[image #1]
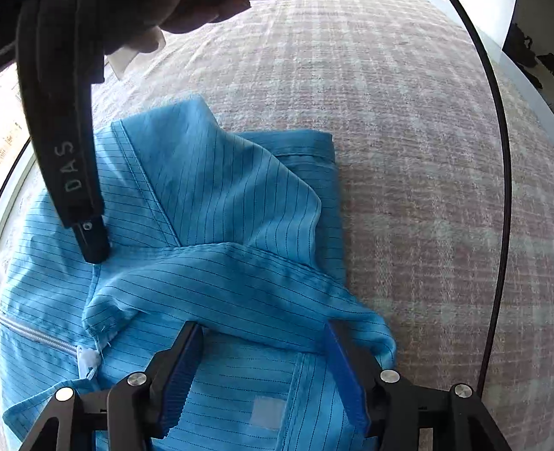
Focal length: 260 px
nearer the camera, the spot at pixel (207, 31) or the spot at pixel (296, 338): The spot at pixel (296, 338).
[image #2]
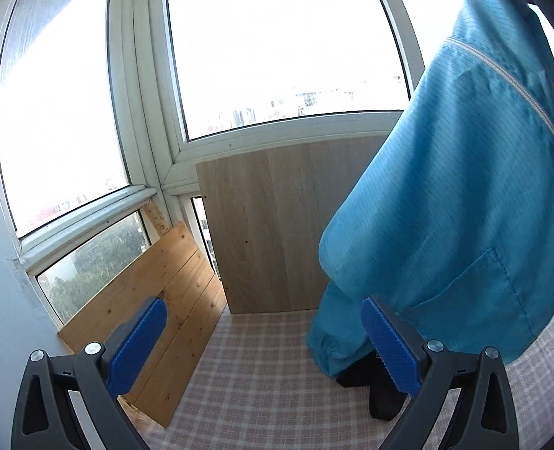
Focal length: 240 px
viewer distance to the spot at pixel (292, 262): 22.1in.
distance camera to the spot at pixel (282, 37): 17.7in.
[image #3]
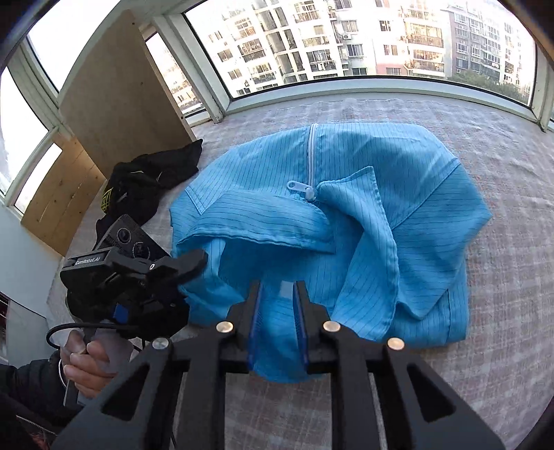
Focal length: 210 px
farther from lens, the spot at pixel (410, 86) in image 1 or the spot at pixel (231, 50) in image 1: The spot at pixel (231, 50) in image 1.
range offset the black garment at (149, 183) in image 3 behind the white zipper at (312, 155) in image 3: 6.0in.
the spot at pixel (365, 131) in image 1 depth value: 8.3in.
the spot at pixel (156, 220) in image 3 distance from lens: 15.4in.
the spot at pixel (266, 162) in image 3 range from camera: 10.1in.
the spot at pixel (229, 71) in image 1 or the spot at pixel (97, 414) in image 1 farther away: The spot at pixel (229, 71) in image 1.
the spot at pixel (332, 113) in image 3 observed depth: 14.5in.
